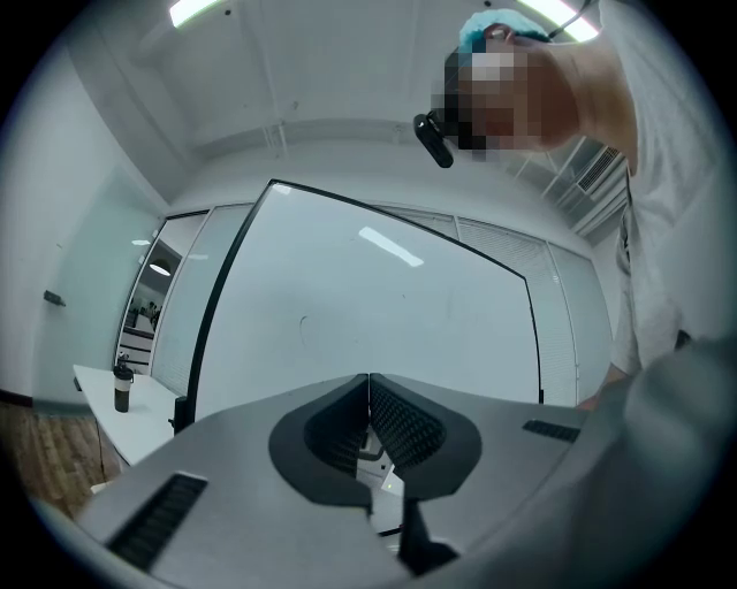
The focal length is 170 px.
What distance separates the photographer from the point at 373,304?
394 millimetres

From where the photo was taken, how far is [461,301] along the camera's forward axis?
1.626 feet

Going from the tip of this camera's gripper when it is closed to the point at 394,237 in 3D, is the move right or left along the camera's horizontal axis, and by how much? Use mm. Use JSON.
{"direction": "right", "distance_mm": 67}

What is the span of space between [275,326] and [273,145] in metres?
2.17

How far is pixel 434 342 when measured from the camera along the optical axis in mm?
417

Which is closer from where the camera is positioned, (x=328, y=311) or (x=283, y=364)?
(x=283, y=364)

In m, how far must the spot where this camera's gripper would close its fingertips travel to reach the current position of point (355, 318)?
0.26

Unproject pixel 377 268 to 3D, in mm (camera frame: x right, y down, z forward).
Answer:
(22, -62, 428)

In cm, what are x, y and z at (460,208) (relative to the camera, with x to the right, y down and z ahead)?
(76.9, -71.5, 128.0)

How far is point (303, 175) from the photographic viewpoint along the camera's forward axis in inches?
53.53

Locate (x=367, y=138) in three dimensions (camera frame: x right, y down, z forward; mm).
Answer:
(-6, -1787, 1609)

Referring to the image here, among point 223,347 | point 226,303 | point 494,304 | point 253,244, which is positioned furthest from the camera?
point 494,304

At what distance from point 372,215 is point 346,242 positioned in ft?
0.44

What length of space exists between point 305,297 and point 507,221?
5.933 ft

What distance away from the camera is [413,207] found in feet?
4.10

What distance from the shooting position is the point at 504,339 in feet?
1.72

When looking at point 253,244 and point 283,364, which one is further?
point 253,244

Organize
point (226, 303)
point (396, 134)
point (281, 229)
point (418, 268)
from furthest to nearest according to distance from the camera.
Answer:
point (396, 134) → point (418, 268) → point (281, 229) → point (226, 303)

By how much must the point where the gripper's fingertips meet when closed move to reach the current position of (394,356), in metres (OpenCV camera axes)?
(0.049, 0.085, 0.260)

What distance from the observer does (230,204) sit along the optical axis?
1234mm

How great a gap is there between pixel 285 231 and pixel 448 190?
60.89 inches

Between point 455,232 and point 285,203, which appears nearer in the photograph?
point 285,203

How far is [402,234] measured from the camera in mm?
498

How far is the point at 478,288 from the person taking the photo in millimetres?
550

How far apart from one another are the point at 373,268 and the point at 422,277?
0.14 m

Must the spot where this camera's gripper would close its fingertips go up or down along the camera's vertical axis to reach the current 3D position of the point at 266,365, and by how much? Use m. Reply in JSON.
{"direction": "down", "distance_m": 0.078}

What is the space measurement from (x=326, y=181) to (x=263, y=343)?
1510mm
